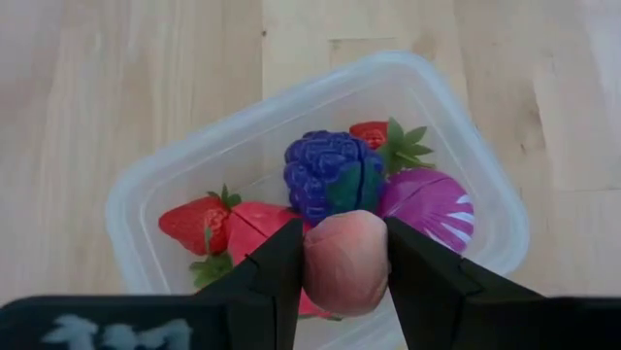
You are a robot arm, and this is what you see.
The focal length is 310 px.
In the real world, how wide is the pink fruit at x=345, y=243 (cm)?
2.4 centimeters
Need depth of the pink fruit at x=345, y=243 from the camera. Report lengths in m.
0.087 meters
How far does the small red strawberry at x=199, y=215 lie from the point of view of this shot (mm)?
162 millimeters
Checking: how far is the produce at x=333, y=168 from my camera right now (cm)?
14.3 centimeters
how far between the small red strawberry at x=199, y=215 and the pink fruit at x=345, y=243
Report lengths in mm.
102 millimeters
